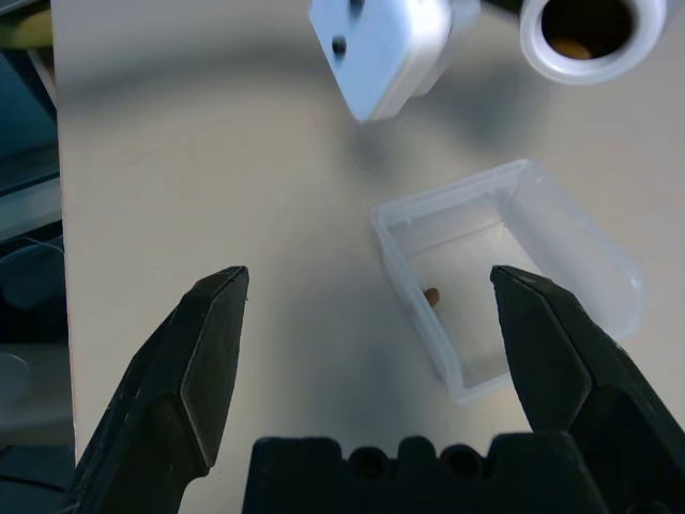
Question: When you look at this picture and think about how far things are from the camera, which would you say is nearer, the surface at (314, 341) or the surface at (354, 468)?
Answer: The surface at (354, 468).

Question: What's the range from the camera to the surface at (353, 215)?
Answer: 29.4 cm.

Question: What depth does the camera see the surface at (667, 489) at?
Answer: 6.4 cm.

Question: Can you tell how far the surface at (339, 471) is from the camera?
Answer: 6.0 cm.

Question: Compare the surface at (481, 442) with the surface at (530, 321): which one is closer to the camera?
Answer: The surface at (530, 321).

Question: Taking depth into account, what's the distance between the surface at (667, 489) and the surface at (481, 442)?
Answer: 14.7 cm.

